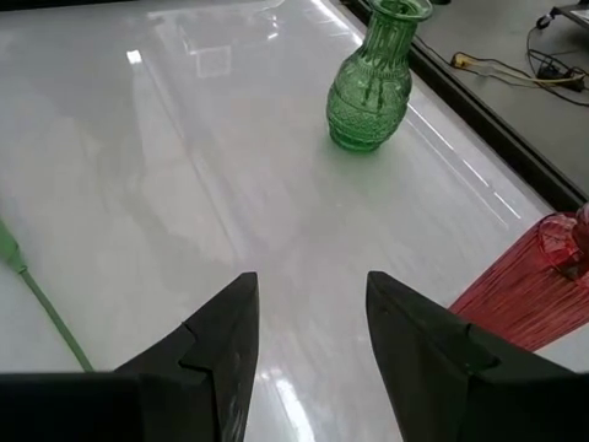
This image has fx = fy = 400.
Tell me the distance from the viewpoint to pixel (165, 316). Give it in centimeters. 27.0 centimeters
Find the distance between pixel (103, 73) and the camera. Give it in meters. 0.424 meters
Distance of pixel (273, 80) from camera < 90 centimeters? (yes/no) yes
